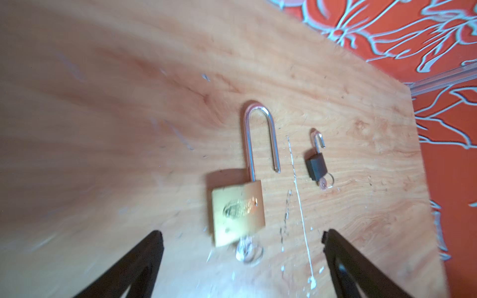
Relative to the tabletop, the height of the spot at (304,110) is 0 millimeters.
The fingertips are 71 millimeters off the tabletop.
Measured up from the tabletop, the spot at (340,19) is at 18 millimeters.
